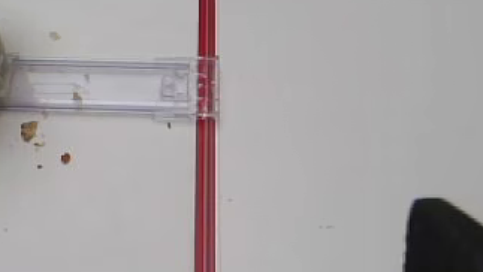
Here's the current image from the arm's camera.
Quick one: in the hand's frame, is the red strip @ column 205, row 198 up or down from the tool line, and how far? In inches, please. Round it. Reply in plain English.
The up/down move of the end effector in its own frame that lines it up with the red strip @ column 205, row 198 is 5 in down.
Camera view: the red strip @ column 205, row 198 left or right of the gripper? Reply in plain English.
To grasp the red strip @ column 205, row 198, the jaws have to slide right.
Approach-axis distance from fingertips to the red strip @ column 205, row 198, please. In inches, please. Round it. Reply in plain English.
The red strip @ column 205, row 198 lies ahead of the gripper tips, along the gripper axis, by 9 in.
